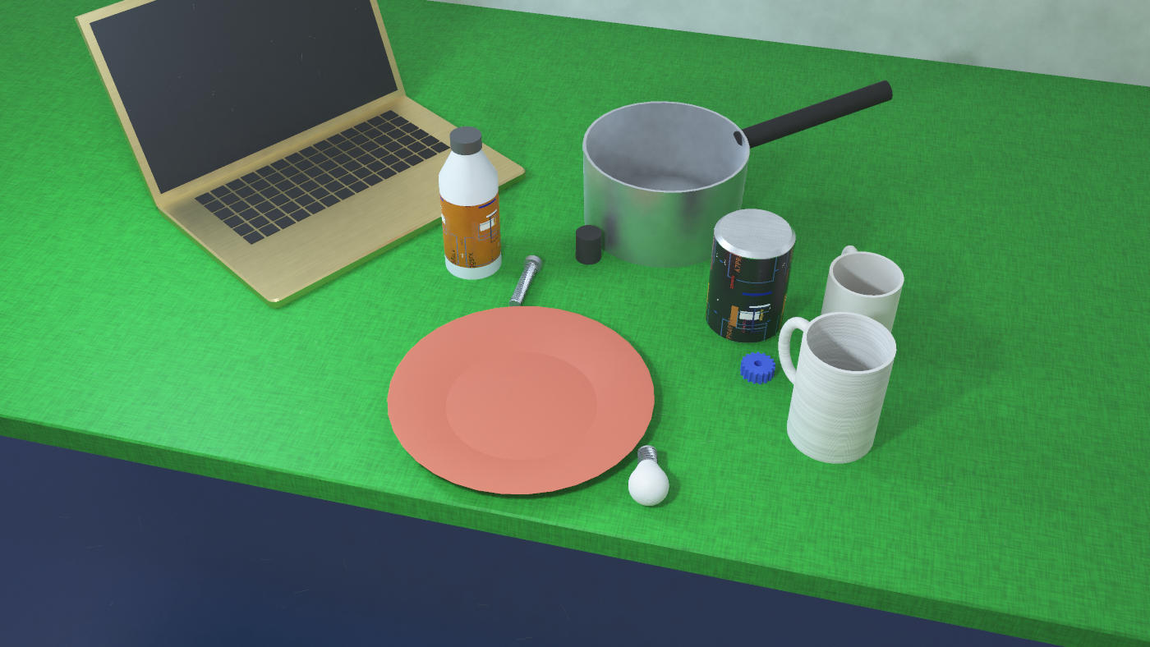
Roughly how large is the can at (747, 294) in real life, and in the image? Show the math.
Physical span ≈ 12.6 cm
Opposite edges: (741, 343), (758, 210)
Apparent span = sqrt((758 - 741)^2 + (343 - 210)^2) = 134 px
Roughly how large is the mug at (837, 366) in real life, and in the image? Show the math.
Physical span ≈ 12.8 cm
Opposite edges: (837, 312), (837, 463)
Apparent span = 463 - 312 = 151 px
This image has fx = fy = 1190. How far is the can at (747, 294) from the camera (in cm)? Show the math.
Depth = focal length * physical span / apparent span = 1190 * 12.6 / 134 = 111.9 cm
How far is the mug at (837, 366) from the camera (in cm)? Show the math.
Depth = focal length * physical span / apparent span = 1190 * 12.8 / 151 = 100.9 cm
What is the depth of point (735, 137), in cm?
124.6
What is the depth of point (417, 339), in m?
1.133
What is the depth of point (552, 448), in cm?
102.3
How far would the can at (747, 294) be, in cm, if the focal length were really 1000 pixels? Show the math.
Depth = focal length * physical span / apparent span = 1000 * 12.6 / 134 = 94.0 cm
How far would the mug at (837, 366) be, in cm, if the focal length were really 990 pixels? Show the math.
Depth = focal length * physical span / apparent span = 990 * 12.8 / 151 = 83.9 cm
